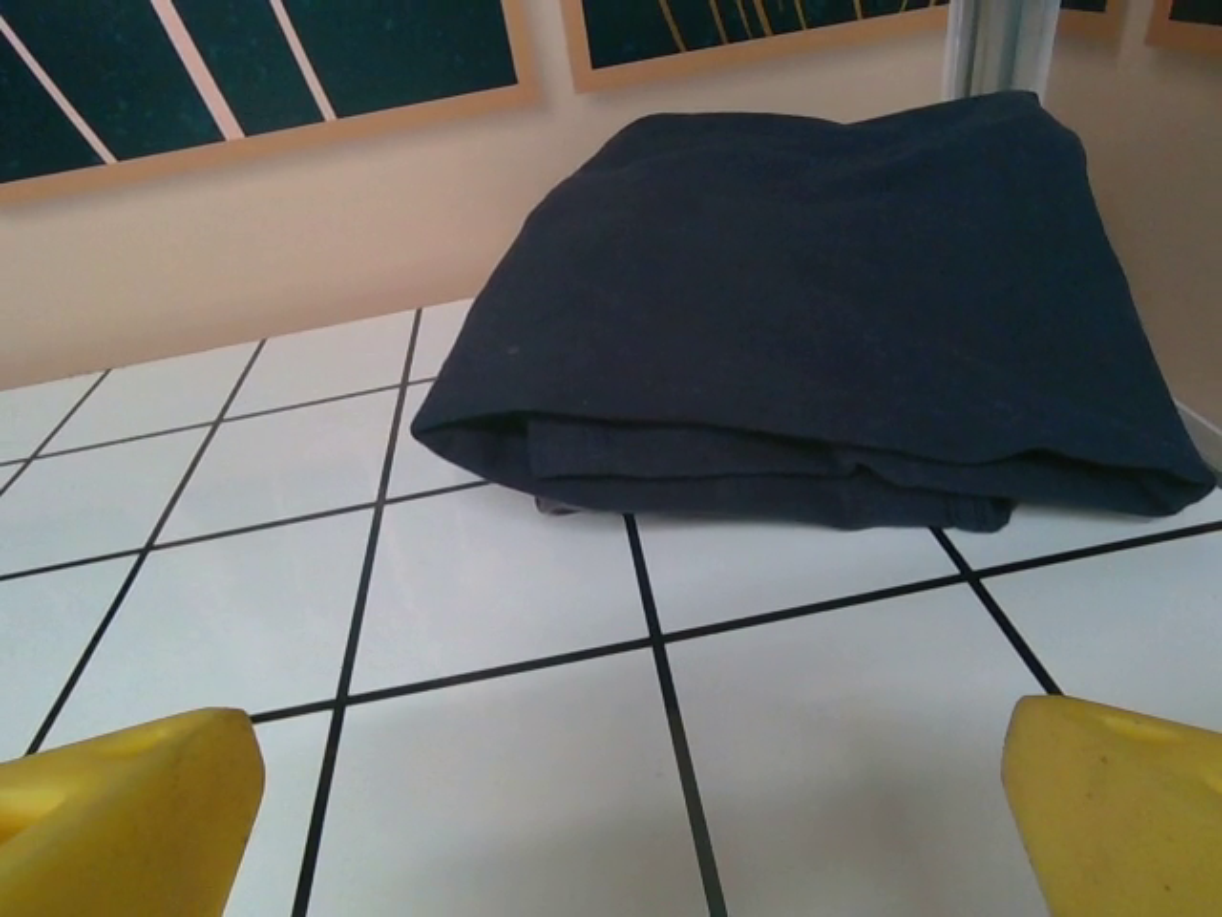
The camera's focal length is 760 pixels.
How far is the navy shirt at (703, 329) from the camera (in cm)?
24.7
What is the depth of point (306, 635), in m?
0.258
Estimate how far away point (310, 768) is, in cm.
21.5
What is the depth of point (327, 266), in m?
0.462
